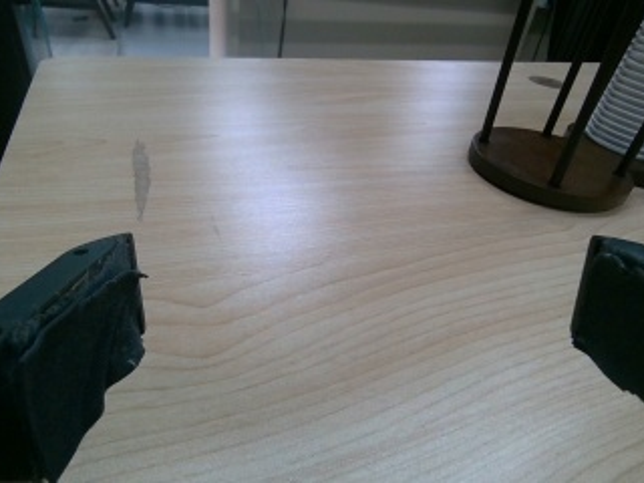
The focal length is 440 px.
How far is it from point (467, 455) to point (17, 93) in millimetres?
1410

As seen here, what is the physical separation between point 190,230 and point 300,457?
0.404 feet

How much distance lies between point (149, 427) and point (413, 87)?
1.353 ft

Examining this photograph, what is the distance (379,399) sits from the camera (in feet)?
0.493

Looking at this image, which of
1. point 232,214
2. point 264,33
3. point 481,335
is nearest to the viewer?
point 481,335

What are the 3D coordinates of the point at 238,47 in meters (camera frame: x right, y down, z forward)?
(-0.284, -0.658, 1.470)

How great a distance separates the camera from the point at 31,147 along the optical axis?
257 mm

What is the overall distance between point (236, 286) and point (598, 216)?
0.230 m

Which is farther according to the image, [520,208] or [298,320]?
[520,208]

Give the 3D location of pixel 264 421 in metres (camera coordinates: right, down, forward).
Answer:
(-0.018, 0.058, 0.139)

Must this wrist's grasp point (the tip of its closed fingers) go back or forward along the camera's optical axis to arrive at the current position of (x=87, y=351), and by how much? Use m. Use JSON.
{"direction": "back", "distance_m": 0.044}

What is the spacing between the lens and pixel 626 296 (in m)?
0.075

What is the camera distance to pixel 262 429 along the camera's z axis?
0.137m

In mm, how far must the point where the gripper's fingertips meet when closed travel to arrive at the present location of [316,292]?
77

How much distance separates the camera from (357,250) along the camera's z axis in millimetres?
217

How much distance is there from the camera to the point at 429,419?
14.7 centimetres

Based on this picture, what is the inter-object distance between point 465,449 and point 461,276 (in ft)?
0.292

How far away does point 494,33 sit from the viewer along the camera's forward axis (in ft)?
5.729

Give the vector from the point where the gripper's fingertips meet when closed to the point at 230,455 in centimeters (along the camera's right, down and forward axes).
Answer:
(-3.4, 5.6, 1.5)

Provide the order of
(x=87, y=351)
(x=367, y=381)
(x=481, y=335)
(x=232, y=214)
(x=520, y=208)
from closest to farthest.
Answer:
(x=87, y=351) < (x=367, y=381) < (x=481, y=335) < (x=232, y=214) < (x=520, y=208)

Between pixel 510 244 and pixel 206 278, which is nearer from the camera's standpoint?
pixel 206 278

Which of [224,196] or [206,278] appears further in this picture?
[224,196]

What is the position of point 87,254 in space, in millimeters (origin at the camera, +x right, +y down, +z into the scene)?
(-42, 2, 76)

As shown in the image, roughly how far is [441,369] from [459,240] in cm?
9.0

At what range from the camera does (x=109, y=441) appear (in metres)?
0.127

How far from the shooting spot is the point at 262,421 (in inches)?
5.46

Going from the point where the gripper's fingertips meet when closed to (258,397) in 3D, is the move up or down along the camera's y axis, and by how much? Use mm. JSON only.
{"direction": "down", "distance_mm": 45}
